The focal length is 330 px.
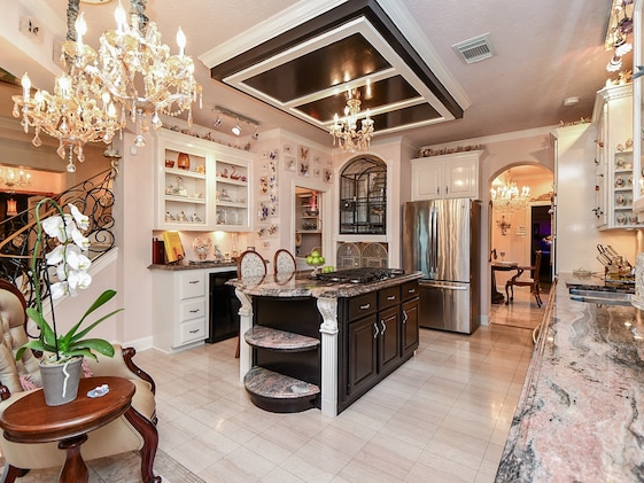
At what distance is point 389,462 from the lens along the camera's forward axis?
1.94 meters

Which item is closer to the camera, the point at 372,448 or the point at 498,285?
the point at 372,448

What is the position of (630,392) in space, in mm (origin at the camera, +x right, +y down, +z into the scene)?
(781, 383, 799)

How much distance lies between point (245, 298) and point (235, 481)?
137 cm

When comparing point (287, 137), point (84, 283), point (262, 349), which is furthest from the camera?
point (287, 137)

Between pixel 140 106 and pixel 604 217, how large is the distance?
3926 millimetres

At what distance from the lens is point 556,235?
12.3ft

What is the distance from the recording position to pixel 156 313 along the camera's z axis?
403 cm

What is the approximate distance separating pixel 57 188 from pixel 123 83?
5939 mm

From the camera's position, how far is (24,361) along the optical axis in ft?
6.63

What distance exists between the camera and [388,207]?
5.12 meters

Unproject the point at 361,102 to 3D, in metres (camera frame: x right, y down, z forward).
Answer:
(0.42, -1.48, 3.48)

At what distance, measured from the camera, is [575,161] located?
3585 mm

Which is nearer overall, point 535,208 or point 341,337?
point 341,337

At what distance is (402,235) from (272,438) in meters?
3.59

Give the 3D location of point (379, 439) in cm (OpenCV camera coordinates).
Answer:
(38, 132, 216)

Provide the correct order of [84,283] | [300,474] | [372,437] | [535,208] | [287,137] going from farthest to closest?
[535,208]
[287,137]
[372,437]
[300,474]
[84,283]

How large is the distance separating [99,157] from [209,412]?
5254mm

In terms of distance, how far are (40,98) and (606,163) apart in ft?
15.4

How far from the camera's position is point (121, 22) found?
1.82 metres

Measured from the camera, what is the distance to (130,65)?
6.67ft

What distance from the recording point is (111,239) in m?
3.95

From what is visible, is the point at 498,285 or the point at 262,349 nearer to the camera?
the point at 262,349
